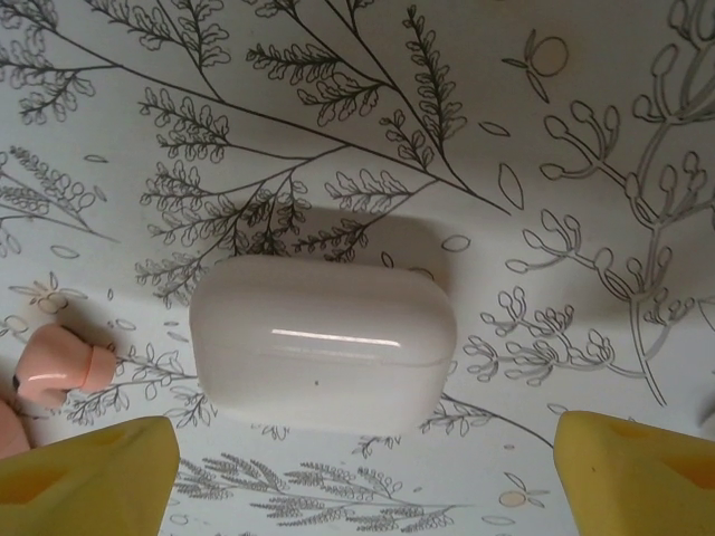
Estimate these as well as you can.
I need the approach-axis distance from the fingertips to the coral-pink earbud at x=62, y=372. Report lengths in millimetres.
18 millimetres
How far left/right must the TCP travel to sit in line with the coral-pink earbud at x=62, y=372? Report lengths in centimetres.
7.6 centimetres left
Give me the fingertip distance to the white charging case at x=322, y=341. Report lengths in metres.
0.023 metres
